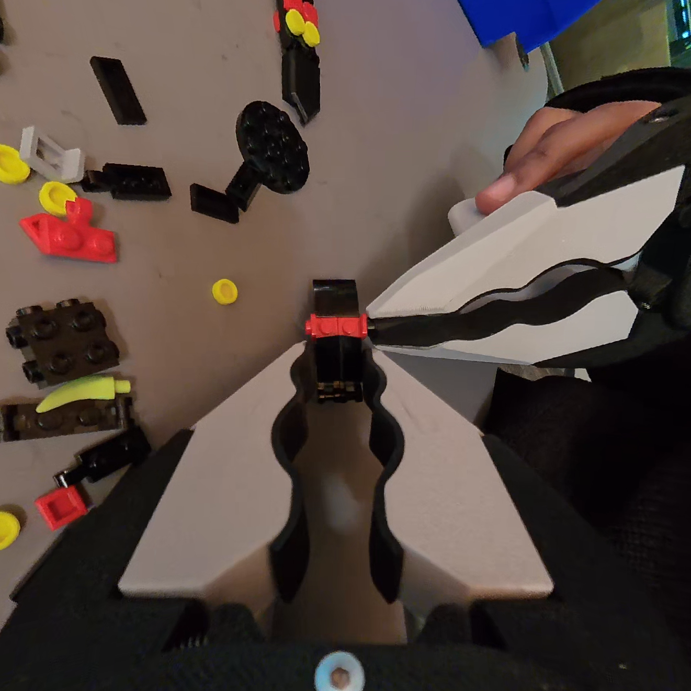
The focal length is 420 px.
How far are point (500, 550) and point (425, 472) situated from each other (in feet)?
0.067

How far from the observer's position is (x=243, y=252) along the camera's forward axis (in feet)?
0.493

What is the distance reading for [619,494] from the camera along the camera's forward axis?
219 millimetres

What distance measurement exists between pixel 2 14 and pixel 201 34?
61 millimetres

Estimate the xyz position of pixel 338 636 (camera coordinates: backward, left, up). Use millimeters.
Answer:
(-148, 3, -112)

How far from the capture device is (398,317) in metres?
0.148

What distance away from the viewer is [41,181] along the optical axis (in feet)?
0.355

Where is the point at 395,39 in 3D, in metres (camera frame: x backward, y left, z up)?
(-0.257, -0.028, 0.166)

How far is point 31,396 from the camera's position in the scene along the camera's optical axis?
0.096 m

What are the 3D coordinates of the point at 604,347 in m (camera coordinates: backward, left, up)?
(-0.169, -0.103, -0.003)

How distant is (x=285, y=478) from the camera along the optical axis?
8.1 cm

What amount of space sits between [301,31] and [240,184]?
74 mm

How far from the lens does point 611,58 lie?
3849mm

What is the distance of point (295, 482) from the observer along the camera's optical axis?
7.9 cm

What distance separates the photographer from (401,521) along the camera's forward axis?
7.1 centimetres

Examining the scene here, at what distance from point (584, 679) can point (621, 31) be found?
4986 millimetres

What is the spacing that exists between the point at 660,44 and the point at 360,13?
4.998m
